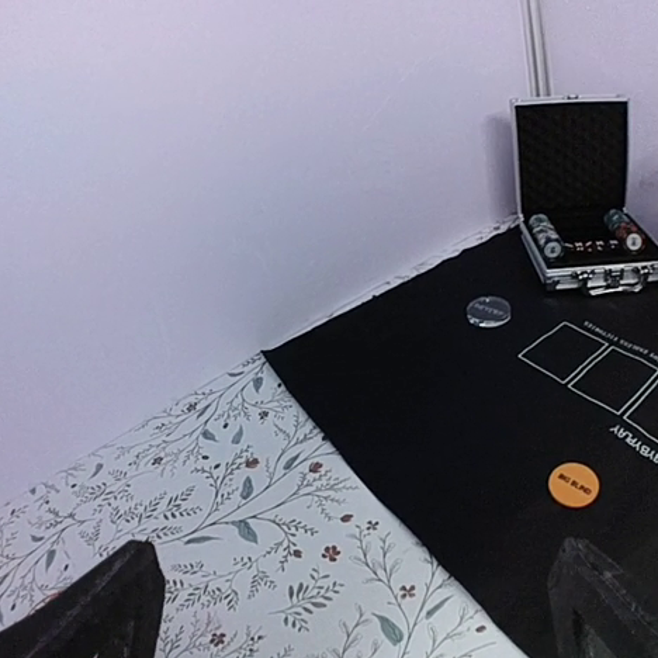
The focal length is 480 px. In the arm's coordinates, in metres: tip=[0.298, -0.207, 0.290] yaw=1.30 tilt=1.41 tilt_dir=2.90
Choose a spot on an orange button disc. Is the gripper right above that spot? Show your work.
Orange button disc: at (574, 484)
Spot straight below the gripper: below the image
Error right in the image ~ 0.153 m
Error up in the image ~ 0.197 m
Image right, in the arm's axes = (cos(yaw), sin(yaw)) = (cos(1.30), sin(1.30)) = (0.267, 0.964)
Image up, in the arm's axes = (-sin(yaw), cos(yaw)) = (-0.964, 0.267)
Move = error right * image right + error up * image up = 0.153 * (0.267, 0.964) + 0.197 * (-0.964, 0.267) = (-0.149, 0.200) m
Goal = tip + move = (0.298, -0.207) + (-0.149, 0.200) = (0.149, -0.007) m
Distance to move = sqrt((-0.149)**2 + 0.200**2) = 0.249 m
Lined up (within 0.02 m)? 0.249 >= 0.02, so no
